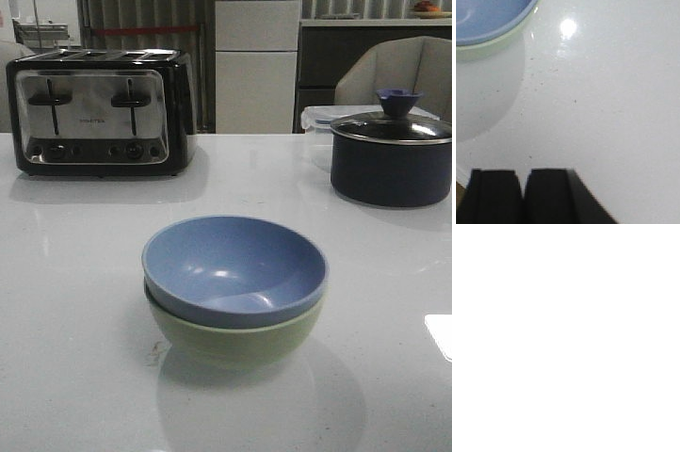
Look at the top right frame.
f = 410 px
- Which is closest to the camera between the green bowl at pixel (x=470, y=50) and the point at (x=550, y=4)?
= green bowl at pixel (x=470, y=50)
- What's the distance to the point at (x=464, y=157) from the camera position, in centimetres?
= 31.4
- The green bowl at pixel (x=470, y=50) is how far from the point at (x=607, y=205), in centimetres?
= 15.5
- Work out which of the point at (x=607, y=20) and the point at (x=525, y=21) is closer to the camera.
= point at (x=525, y=21)
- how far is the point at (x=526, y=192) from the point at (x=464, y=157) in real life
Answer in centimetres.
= 22.0
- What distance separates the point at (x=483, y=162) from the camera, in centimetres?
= 31.6
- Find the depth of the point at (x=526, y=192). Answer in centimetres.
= 10.6
